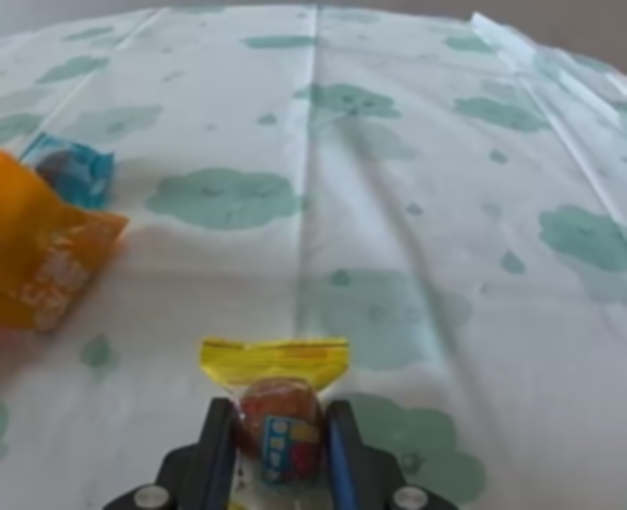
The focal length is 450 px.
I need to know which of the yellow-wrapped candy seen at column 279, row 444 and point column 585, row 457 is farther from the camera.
Point column 585, row 457

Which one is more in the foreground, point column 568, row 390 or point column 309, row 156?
Point column 568, row 390

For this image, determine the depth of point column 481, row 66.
Roughly 0.342 meters

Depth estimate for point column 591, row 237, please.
Roughly 0.197 meters

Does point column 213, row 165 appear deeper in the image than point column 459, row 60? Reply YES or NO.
NO

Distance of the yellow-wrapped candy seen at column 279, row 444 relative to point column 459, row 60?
Roughly 0.350 meters

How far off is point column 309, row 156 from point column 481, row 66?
Roughly 0.220 meters

